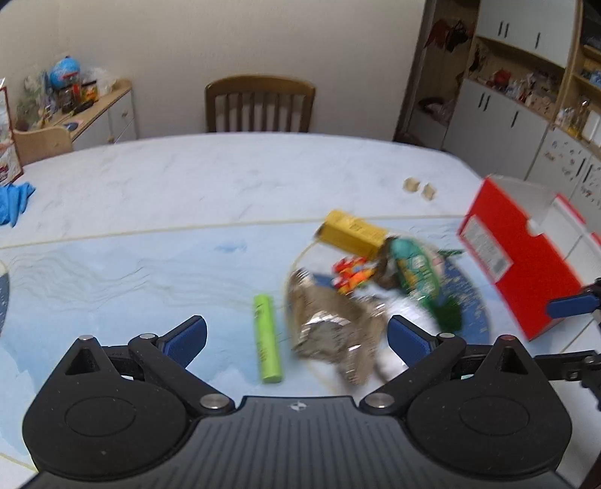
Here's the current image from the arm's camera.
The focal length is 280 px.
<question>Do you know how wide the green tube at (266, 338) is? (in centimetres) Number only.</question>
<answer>1.9</answer>
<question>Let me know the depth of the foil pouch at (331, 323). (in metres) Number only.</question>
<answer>0.203</answer>
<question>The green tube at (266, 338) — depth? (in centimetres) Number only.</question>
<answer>22.6</answer>
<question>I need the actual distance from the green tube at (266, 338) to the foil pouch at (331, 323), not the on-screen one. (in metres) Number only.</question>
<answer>0.059</answer>
